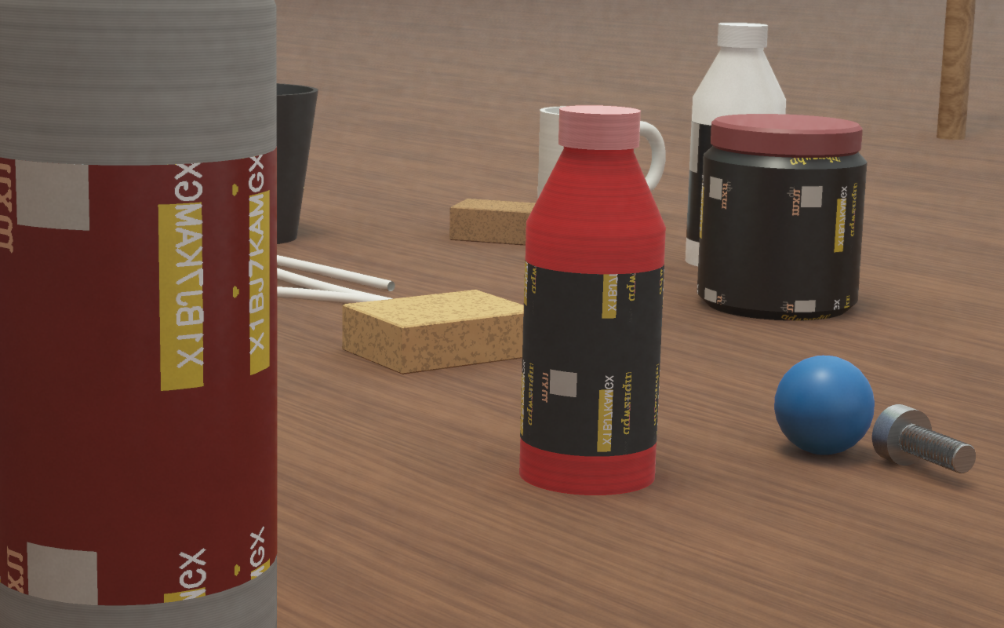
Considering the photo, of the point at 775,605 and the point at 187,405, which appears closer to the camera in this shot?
the point at 187,405

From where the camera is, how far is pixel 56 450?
0.457 m

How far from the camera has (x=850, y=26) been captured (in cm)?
378.3

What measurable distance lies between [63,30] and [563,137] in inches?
10.97

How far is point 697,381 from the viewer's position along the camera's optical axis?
0.866 meters

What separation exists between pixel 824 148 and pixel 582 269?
0.346 metres

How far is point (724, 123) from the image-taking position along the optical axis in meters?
1.003

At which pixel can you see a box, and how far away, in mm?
[489, 221], 1210 mm

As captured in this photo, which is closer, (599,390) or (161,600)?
(161,600)

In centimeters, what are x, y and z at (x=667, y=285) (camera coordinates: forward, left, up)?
(109.0, -9.7, 1.7)

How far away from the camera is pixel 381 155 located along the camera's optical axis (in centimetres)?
163.2

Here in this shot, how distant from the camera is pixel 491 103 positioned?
209.5cm

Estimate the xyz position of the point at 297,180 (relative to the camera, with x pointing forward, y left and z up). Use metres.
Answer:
(1.188, 0.130, 0.085)

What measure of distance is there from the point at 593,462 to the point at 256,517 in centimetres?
22.9

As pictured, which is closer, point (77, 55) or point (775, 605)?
point (77, 55)

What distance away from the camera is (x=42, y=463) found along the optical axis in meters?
0.459

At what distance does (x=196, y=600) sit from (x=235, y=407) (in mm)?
50

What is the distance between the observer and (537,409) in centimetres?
69.6

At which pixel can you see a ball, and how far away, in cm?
(824,405), 73.2 cm
